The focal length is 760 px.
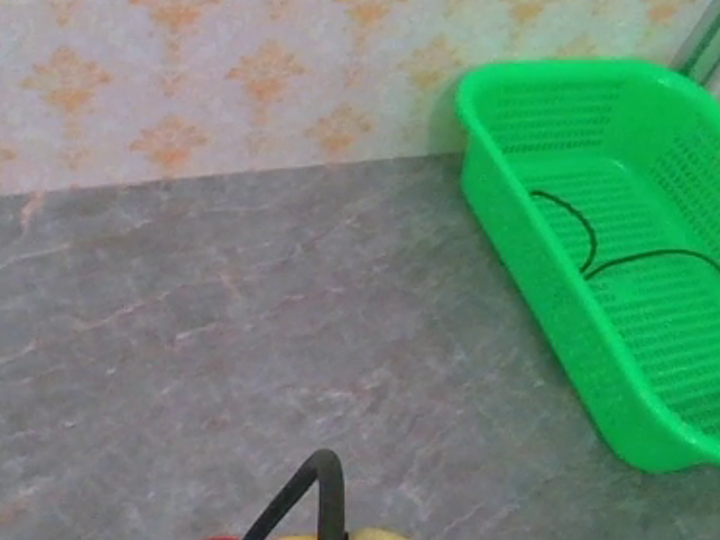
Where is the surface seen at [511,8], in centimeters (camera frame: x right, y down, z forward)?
(12.1, -20.8, 61.6)

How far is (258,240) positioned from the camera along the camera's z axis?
59.5cm

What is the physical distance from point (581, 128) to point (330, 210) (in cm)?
26.6

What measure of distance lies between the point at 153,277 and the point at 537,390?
294mm

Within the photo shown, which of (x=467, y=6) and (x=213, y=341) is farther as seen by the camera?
(x=467, y=6)

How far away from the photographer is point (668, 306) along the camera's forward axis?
0.650 meters

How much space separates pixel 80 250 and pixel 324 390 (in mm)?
205

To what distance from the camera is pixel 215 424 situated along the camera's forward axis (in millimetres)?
488

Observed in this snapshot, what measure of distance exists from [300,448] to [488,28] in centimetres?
36.6

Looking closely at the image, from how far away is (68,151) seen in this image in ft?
1.839

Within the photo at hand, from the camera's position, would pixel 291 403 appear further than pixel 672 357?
No

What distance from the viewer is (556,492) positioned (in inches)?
20.35

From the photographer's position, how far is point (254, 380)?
51.6 cm

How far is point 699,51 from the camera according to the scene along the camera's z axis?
71.5 centimetres

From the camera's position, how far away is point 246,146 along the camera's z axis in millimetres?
623

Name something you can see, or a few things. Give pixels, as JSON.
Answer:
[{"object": "black strand", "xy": [328, 492]}]

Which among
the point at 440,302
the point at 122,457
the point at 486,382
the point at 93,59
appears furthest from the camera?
the point at 440,302

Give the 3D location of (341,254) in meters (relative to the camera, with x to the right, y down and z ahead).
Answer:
(-0.015, -0.012, 0.607)
